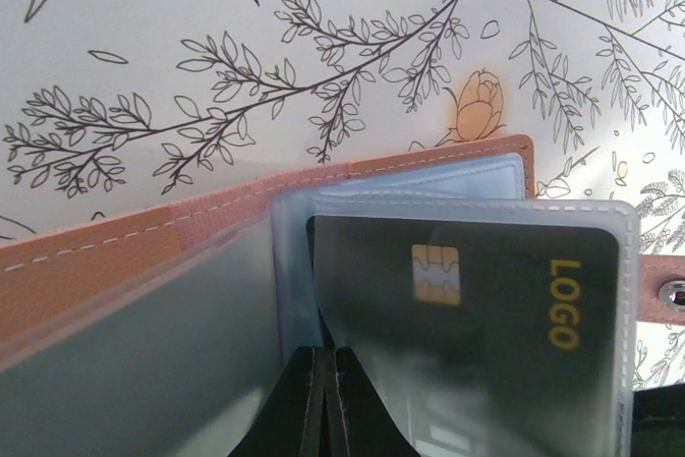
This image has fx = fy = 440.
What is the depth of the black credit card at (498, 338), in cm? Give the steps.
Actual size ≈ 5.1 cm
Opposite edges: (330, 331), (618, 343)
Apparent size = √((618 − 330)² + (343 − 331)²) = 288 px
Distance = focal length × actual size ÷ apparent size = 440 × 5.1 ÷ 288 = 7.8 cm
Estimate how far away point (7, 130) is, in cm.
6.8
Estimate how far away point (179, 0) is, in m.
0.077
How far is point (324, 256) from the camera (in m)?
0.090
